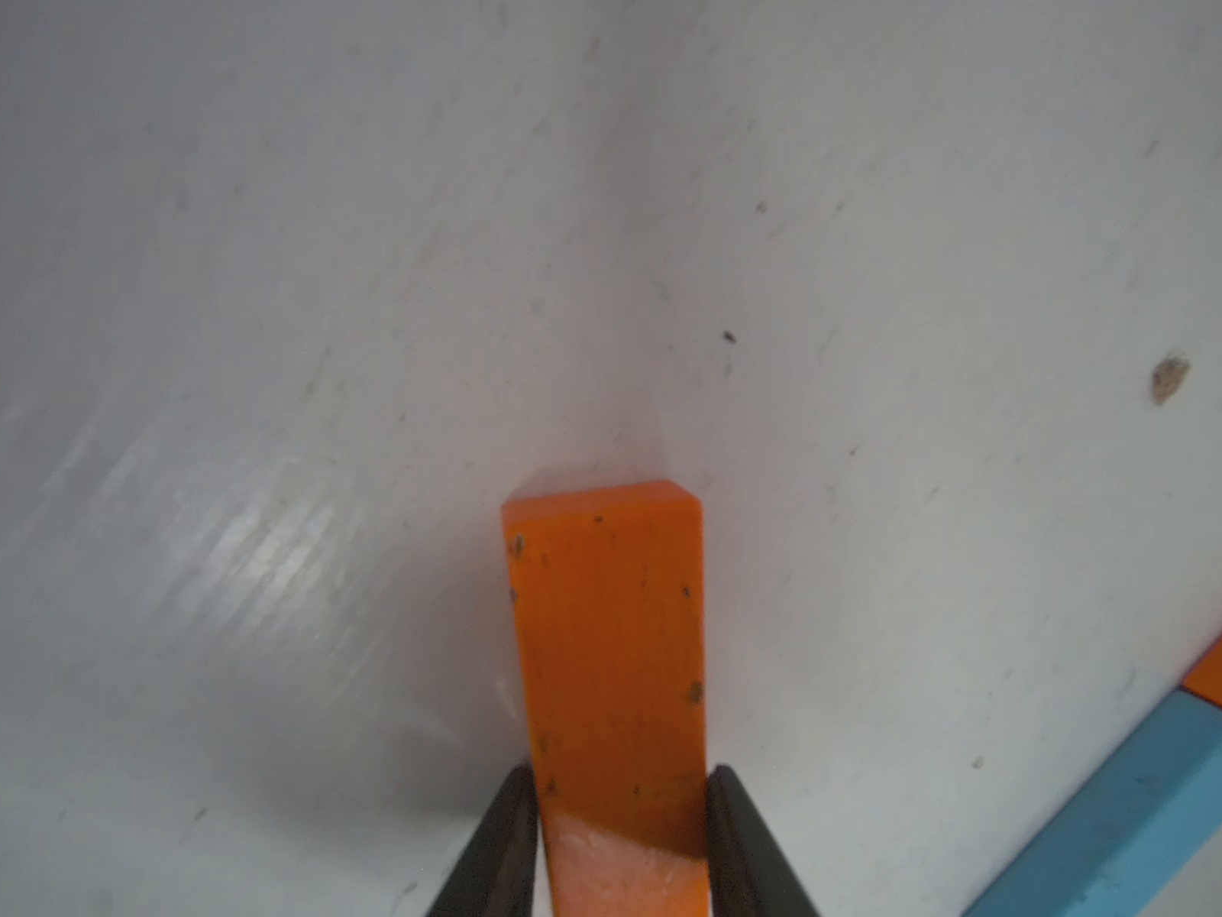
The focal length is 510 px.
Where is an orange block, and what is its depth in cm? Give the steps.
Location: (605, 552)
Endpoints: (526, 702), (703, 698)
Span in pixels = sqrt((703 - 526)**2 + (702 - 698)**2) = 177 px
Actual span ~ 2.6 cm
Distance = focal length * actual span / span in pixels = 510 * 2.6 / 177 = 7.5 cm
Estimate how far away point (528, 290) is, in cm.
7.5
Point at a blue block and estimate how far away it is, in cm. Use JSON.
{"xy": [1185, 769], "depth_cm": 12.9}
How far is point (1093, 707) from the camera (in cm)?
13.0
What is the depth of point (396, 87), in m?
0.07
